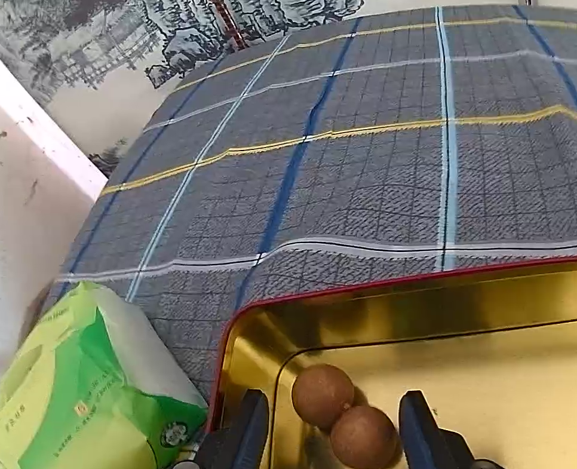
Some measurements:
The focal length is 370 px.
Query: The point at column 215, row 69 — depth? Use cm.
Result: 49.4 centimeters
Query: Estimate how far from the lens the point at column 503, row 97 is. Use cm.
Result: 22.3 centimeters
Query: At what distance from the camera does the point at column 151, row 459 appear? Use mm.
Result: 128 millimeters
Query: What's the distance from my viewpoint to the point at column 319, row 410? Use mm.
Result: 121 millimeters
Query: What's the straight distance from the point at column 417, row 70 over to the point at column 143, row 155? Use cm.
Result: 29.3 centimeters
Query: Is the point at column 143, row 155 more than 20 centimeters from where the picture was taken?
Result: yep
